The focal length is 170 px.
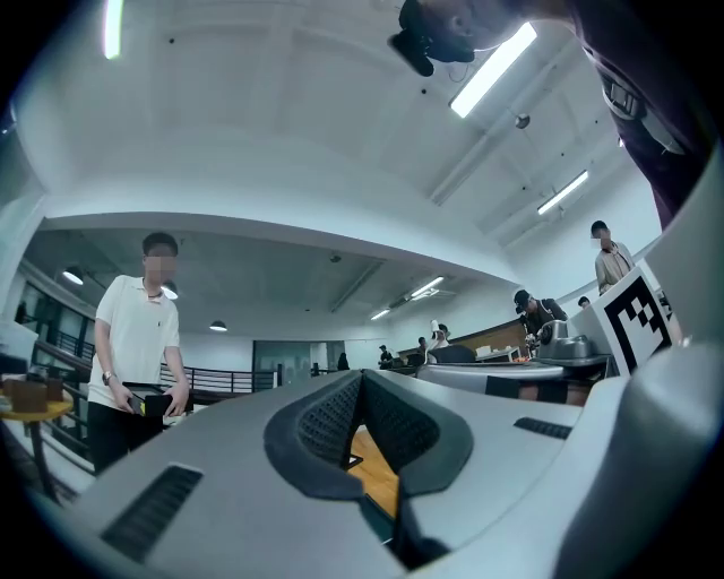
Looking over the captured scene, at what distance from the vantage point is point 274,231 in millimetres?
1386

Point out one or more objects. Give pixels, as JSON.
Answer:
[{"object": "white shirt", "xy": [136, 338]}]

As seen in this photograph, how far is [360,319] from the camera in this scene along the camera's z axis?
738.6cm

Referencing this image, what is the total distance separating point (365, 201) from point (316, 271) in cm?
275.3

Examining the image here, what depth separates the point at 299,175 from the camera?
171.0 cm

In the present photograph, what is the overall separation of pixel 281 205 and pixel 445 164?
2939 mm

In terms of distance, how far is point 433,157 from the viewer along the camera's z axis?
7.980 feet

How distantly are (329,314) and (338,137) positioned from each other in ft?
19.507

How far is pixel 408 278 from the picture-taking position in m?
5.423

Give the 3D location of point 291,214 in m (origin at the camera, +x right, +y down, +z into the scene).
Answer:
(-0.646, -0.679, 1.424)

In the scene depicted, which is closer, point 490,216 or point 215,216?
point 215,216

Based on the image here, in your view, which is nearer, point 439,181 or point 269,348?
point 439,181

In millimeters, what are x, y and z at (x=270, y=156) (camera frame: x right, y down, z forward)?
(-1118, -1622, 1641)

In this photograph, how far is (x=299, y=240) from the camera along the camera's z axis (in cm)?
154.1

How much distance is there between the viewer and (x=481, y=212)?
136.61 inches

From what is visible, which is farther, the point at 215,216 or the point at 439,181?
the point at 439,181

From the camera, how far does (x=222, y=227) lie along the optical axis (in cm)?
119.9

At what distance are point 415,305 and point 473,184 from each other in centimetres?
526.2
